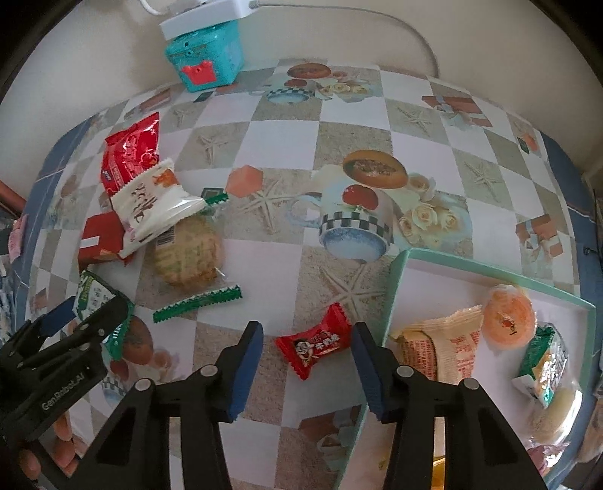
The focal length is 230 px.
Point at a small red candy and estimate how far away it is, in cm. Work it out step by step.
Pixel: (315, 345)
Opposite edges: (287, 361), (349, 320)
Size in the image = √((349 − 287)² + (361 − 320)²) = 74 px
True size ≈ 4.3 cm
Distance from the camera = focal length × true size / size in the image = 230 × 4.3 / 74 = 13.4 cm
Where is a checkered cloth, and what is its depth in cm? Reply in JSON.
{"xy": [351, 128], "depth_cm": 18.1}
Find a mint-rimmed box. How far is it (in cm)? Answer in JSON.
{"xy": [400, 279], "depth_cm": 11.5}
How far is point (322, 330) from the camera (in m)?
0.13
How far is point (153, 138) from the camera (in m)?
0.16
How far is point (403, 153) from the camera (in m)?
0.17
